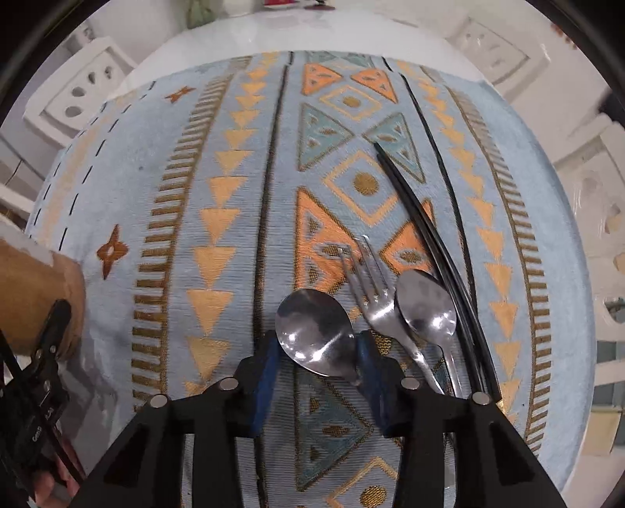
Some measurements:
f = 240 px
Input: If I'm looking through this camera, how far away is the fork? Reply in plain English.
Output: 13.2 cm.
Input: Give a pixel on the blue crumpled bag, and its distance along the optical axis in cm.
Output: I don't see any blue crumpled bag in this image.
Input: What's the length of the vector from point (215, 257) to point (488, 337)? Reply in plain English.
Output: I get 18.0 cm.
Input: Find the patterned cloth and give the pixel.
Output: (219, 164)
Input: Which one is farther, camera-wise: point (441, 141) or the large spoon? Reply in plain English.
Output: Point (441, 141) is more distant.
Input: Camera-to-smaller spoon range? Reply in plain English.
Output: Around 12.8 cm.
